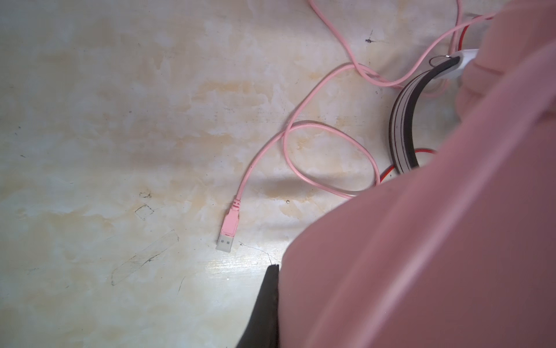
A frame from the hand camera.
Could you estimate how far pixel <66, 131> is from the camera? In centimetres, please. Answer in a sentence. Pixel <66, 131> appears at a camera distance of 17.2 centimetres.
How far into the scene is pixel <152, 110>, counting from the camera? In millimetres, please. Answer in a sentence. The camera is separated from pixel <152, 110> by 187 millimetres.
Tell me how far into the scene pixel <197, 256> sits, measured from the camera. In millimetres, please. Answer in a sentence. Seen from the camera, pixel <197, 256> lies at a depth of 200 millimetres.
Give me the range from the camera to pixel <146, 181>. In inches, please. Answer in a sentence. The z-distance from the camera to pixel <146, 181> is 7.4 inches.
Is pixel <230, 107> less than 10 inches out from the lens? Yes
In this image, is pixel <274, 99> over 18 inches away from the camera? No
